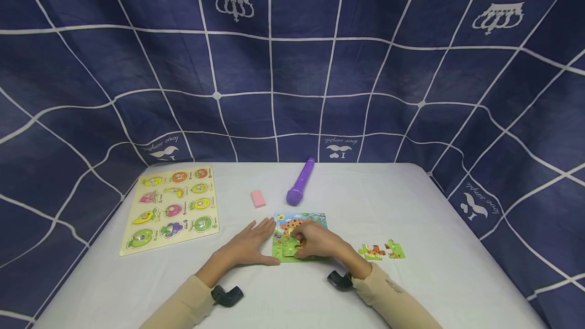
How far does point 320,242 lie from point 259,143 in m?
0.417

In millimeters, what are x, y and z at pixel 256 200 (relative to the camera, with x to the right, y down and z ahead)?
(-121, 121, 634)

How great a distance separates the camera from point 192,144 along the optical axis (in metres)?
0.737

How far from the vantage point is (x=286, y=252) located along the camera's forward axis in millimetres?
511

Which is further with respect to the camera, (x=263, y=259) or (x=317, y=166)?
(x=317, y=166)

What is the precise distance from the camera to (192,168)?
73.8 centimetres

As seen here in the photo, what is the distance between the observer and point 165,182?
26.51 inches

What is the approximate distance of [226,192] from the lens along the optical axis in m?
0.656

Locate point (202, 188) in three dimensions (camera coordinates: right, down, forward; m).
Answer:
(-0.295, 0.084, 0.661)

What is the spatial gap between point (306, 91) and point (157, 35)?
36.6 cm

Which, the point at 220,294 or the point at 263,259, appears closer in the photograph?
the point at 220,294

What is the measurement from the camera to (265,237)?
0.524 metres

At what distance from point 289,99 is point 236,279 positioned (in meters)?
0.534

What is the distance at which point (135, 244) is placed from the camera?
51.4 cm

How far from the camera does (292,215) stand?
608mm

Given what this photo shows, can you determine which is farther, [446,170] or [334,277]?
[446,170]

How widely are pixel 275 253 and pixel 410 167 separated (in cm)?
63.9

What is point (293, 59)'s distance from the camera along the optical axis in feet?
1.716

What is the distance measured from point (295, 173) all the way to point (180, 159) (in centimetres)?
41.0

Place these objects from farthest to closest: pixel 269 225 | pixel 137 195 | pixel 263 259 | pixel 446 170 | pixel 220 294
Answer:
pixel 446 170 > pixel 137 195 > pixel 269 225 > pixel 263 259 > pixel 220 294

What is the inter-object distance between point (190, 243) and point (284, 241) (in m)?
0.232

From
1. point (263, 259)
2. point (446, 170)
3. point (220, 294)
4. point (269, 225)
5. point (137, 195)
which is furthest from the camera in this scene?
point (446, 170)

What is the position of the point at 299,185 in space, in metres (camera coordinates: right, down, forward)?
(0.009, 0.073, 0.651)
